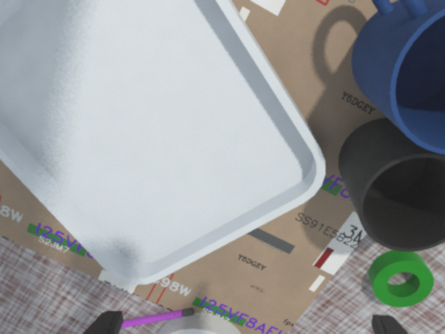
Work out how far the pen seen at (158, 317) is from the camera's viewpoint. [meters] 0.441 metres.
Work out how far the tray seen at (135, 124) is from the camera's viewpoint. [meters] 0.353 metres.
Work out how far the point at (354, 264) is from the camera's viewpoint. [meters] 0.395 metres.
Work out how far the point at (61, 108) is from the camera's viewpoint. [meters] 0.355 metres.
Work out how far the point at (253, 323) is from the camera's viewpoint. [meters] 0.440 metres.
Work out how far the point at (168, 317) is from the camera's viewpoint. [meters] 0.438 metres.
